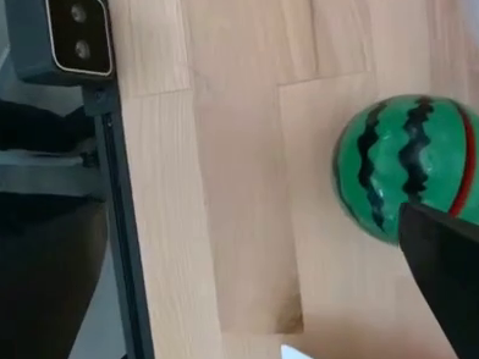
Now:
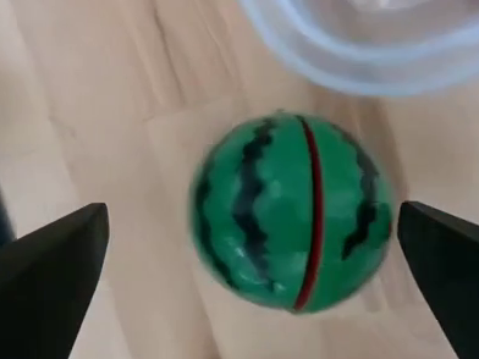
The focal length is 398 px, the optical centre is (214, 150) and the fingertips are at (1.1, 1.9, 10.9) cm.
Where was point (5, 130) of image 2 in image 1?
[142, 73]
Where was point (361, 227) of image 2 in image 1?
out of view
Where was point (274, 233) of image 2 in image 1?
[433, 176]
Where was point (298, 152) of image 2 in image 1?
[456, 121]
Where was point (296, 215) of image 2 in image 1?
[452, 167]
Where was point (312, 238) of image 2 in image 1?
[460, 186]
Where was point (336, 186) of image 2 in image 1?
out of view
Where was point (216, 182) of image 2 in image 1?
[383, 133]
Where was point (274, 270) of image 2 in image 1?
[426, 203]
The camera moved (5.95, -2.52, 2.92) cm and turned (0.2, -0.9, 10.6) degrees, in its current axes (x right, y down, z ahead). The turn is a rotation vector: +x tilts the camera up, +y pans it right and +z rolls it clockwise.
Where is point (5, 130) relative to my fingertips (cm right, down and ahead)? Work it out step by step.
Same point in image 1: (142, 73)
Lens distortion: small
With the camera's turn undone = (142, 73) rotated by (-0.2, 0.9, -10.6) degrees = (136, 89)
Disparity in x = 136 − 5 = 131 px
Pixels from centre = 136 − 214 = -78 px
Depth = (focal length × move right − pixels from centre × move ahead) / disparity = (398 × 5.95 − (-78) × 2.92) / 131 = (2368.1 − (-227.76)) / 131 = 2595.86 / 131 = 19.8 cm
Right of the camera = (x − centre x) × depth / focal length = (5 − 214) × 19.8 / 398 = -10.4 cm
Down from the camera = (y − centre y) × depth / focal length = (130 − 150) × 19.8 / 398 = -1.0 cm
From the fingertips = (right, down, depth) − fingertips = (-10.4, -1.0, 19.8) − (1.1, 1.9, 10.9) = (-11.5, -2.9, 8.9) cm
Would closing now pinch that exact spot? no
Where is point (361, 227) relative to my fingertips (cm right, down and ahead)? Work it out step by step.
Same point in image 1: out of view, so can't triangulate
Estimated depth ≈ 9.9 cm
Right of the camera = (x − centre x) × depth / focal length = (361 − 214) × 9.9 / 398 = 3.7 cm
Down from the camera = (y − centre y) × depth / focal length = (227 − 150) × 9.9 / 398 = 1.9 cm
From the fingertips = (right, down, depth) − fingertips = (3.7, 1.9, 9.9) − (1.1, 1.9, 10.9) = (2.6, 0.0, -1.0) cm
Would closing now pinch that exact spot? maybe
